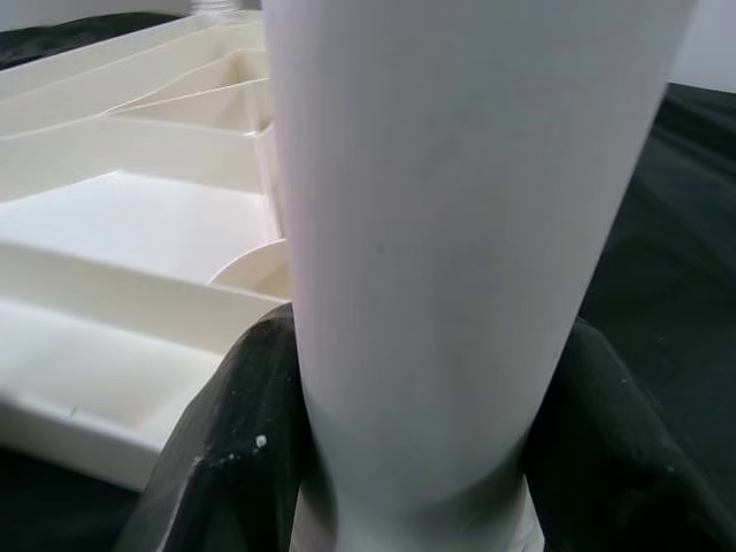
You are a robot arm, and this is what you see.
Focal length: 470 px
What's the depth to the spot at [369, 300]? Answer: 5.1 centimetres
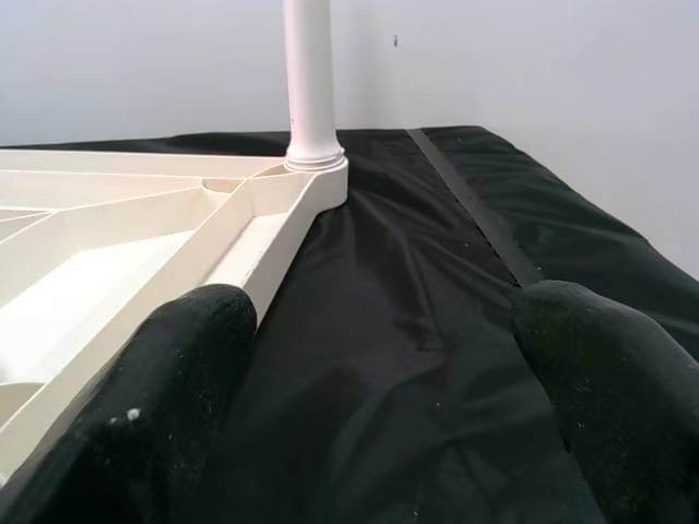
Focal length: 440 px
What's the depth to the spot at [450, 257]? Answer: 29.4 centimetres
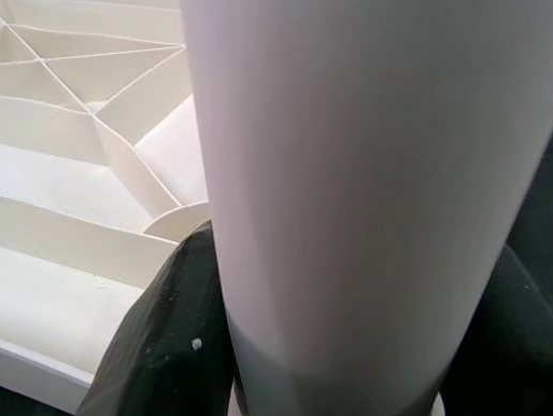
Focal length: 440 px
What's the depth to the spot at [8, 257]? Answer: 17.0 centimetres
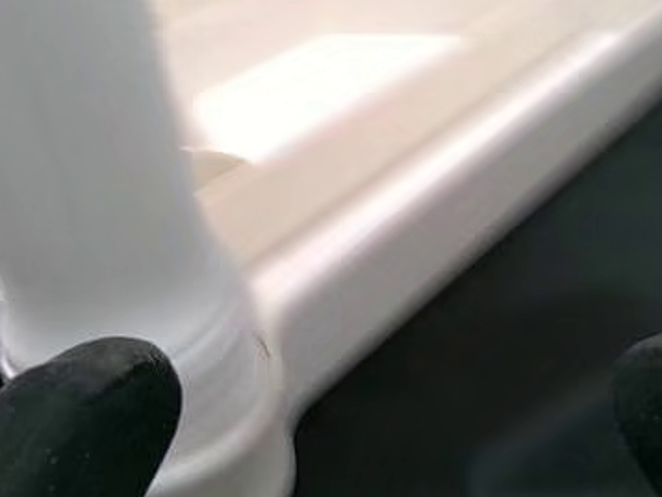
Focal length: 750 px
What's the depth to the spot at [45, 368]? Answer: 8.1 centimetres
